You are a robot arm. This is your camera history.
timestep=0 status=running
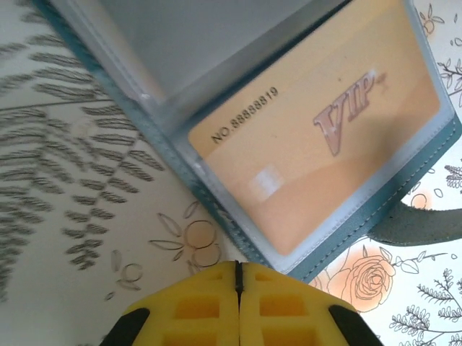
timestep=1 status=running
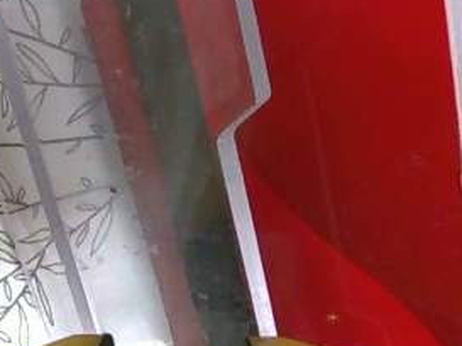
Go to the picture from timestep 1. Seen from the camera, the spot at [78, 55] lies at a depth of 10.9 cm.
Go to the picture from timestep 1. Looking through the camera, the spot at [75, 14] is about 10.7 cm away.
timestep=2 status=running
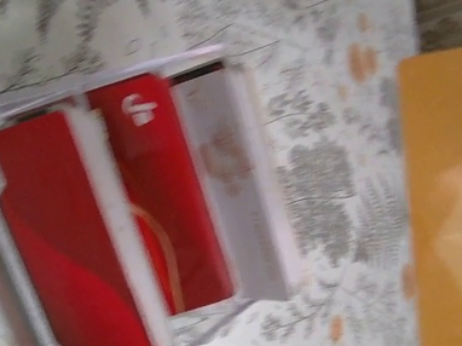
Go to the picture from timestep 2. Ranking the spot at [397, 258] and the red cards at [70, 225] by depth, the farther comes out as the spot at [397, 258].
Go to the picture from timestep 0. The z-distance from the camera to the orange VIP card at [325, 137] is 9.3 cm.
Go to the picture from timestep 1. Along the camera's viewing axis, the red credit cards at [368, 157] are 9.1 cm out.
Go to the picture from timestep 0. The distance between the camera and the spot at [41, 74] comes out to 7.6 cm.
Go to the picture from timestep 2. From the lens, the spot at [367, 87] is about 48.6 cm away.
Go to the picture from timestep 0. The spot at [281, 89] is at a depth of 8.6 cm.
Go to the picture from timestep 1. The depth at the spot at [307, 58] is 8.8 cm.
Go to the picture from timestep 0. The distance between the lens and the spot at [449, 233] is 9.7 cm.
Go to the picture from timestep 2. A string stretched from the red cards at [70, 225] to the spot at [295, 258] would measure 8.1 cm.
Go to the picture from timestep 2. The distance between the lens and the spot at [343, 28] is 45.2 cm.
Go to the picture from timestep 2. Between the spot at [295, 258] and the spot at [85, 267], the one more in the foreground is the spot at [85, 267].
